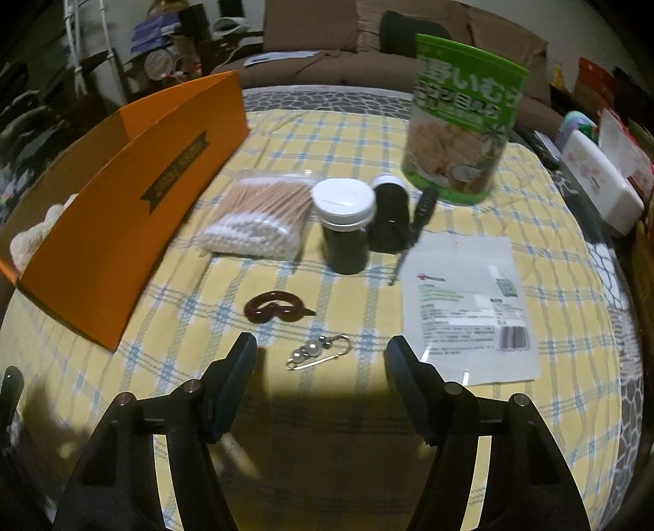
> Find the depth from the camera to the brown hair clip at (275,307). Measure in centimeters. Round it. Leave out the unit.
15
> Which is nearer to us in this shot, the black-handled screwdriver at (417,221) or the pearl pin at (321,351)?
pearl pin
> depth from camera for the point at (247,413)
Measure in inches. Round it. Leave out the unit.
4
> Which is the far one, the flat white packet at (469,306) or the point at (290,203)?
point at (290,203)
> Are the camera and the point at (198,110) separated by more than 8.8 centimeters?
yes
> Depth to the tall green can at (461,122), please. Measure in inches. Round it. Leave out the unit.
6
